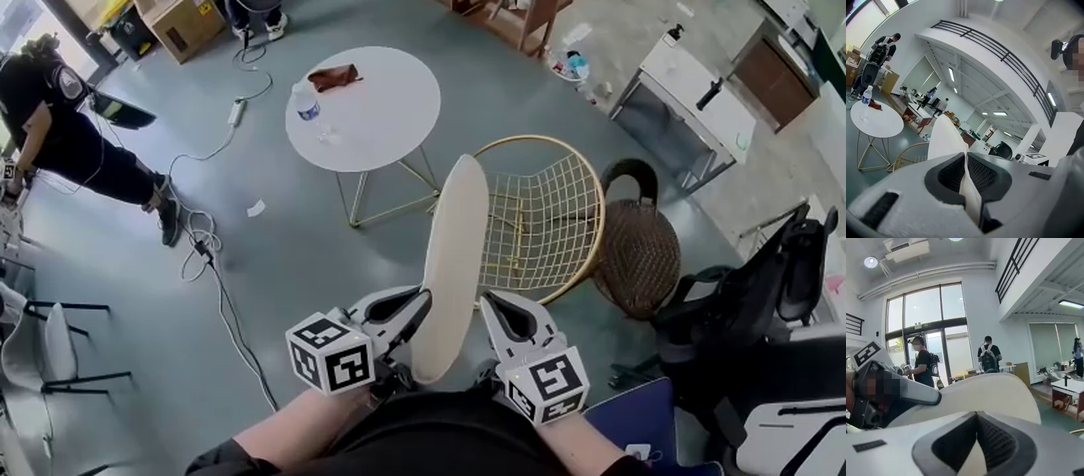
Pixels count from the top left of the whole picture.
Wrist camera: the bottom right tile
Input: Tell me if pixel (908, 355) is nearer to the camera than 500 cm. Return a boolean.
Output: True
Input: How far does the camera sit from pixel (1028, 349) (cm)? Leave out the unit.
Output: 342.1
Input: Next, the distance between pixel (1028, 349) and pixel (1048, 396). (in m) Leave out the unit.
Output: 1.938
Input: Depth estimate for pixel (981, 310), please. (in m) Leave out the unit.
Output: 3.485
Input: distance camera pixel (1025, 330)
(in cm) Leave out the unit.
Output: 344.3
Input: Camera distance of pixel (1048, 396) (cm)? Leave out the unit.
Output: 204.8
